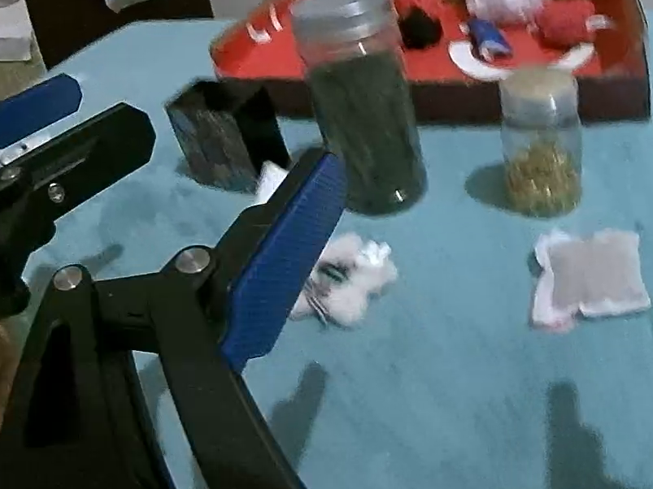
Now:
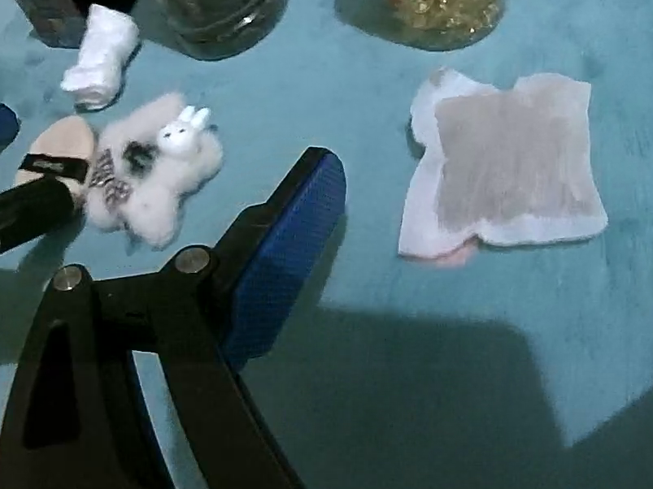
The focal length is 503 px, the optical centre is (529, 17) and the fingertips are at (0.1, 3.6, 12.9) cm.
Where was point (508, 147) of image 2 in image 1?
[593, 266]
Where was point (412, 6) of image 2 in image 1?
[528, 190]
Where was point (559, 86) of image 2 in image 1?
[621, 235]
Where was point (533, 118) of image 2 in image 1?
[606, 251]
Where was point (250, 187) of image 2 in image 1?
[419, 293]
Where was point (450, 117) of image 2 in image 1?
[557, 252]
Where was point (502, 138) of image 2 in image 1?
[589, 262]
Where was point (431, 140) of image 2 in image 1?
[546, 264]
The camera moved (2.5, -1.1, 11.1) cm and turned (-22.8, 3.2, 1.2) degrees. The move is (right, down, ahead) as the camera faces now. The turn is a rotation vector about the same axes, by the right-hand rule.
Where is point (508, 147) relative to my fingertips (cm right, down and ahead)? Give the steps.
In image 1: (593, 266)
Lens distortion: too large to triangulate
Depth ≈ 13.2 cm
Right of the camera = (x − centre x) × depth ÷ focal length = (508 − 529) × 13.2 ÷ 503 = -0.6 cm
Down from the camera = (y − centre y) × depth ÷ focal length = (147 − 17) × 13.2 ÷ 503 = 3.4 cm
Offset = (right, down, depth) − fingertips = (-0.6, 3.4, 13.2) − (0.1, 3.6, 12.9) = (-0.7, -0.2, 0.3) cm
Between the fingers? yes
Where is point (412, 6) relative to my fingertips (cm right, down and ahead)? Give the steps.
In image 1: (528, 190)
Lens distortion: small
With the camera's turn undone = (528, 190) rotated by (22.8, -3.2, -1.2) degrees = (502, -16)
Shift in x = 502 − 412 = 90 px
Pixels from centre = 502 − 529 = -27 px
Depth = (focal length × move right − pixels from centre × move ahead) ÷ shift = (503 × 2.5 − (-27) × 11.1) ÷ 90 = (1257.5 − (-299.7)) ÷ 90 = 1557.2 ÷ 90 = 17.3 cm
Right of the camera = (x − centre x) × depth ÷ focal length = (412 − 529) × 17.3 ÷ 503 = -4.0 cm
Down from the camera = (y − centre y) × depth ÷ focal length = (6 − 17) × 17.3 ÷ 503 = -0.4 cm
Offset = (right, down, depth) − fingertips = (-4.0, -0.4, 17.3) − (0.1, 3.6, 12.9) = (-4.1, -4.0, 4.4) cm
Between the fingers? no
